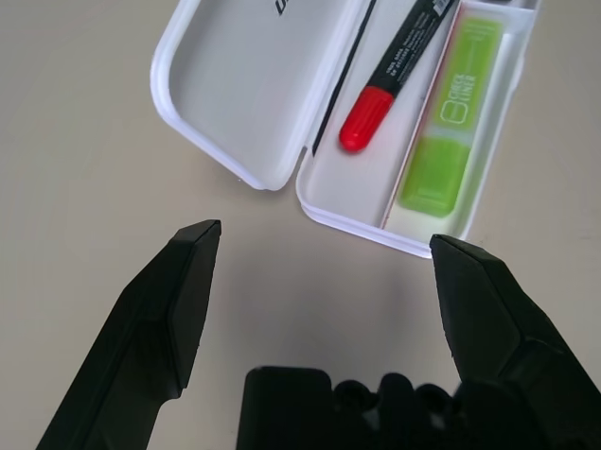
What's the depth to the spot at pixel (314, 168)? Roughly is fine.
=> approximately 0.20 m
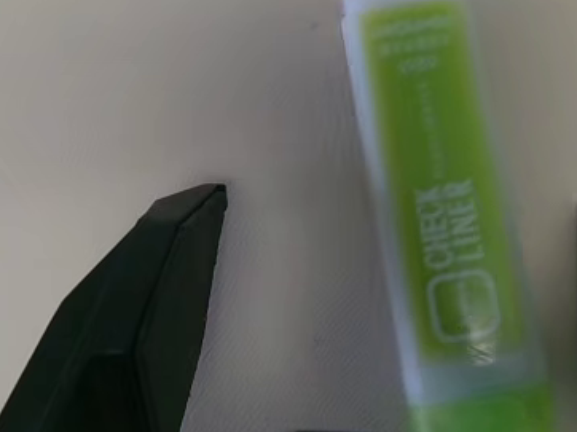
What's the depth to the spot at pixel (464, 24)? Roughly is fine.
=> approximately 0.11 m
